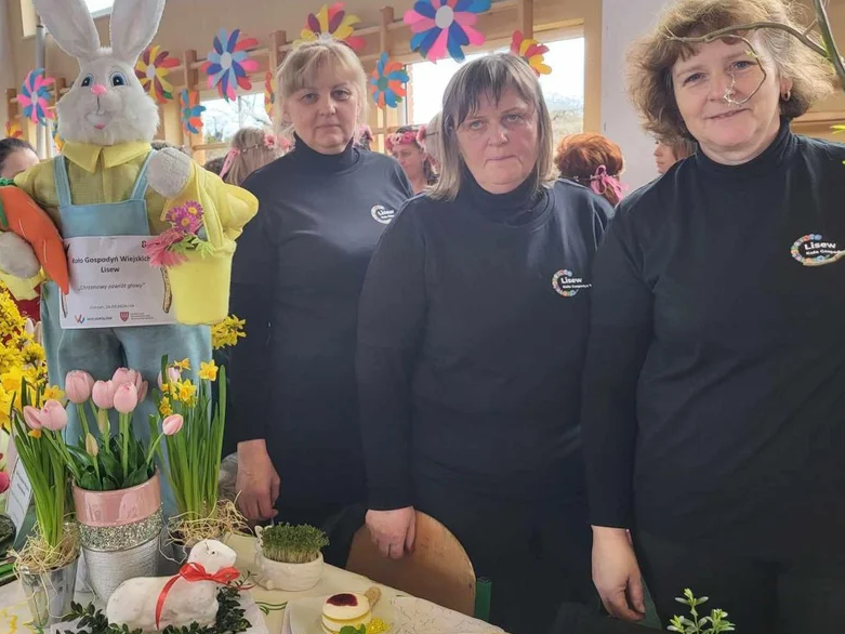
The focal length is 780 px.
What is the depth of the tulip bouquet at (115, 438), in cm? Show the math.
Edges: (119, 369), (119, 490)
Actual size ≈ 16.2 cm
Size in the image = 490 − 369 = 121 px
Depth = focal length × actual size ÷ size in the image = 780 × 16.2 ÷ 121 = 104.4 cm
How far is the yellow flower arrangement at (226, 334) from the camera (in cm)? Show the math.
Edges: (228, 315), (228, 348)
Actual size ≈ 5.7 cm
Size in the image = 348 − 315 = 33 px
Depth = focal length × actual size ÷ size in the image = 780 × 5.7 ÷ 33 = 134.7 cm
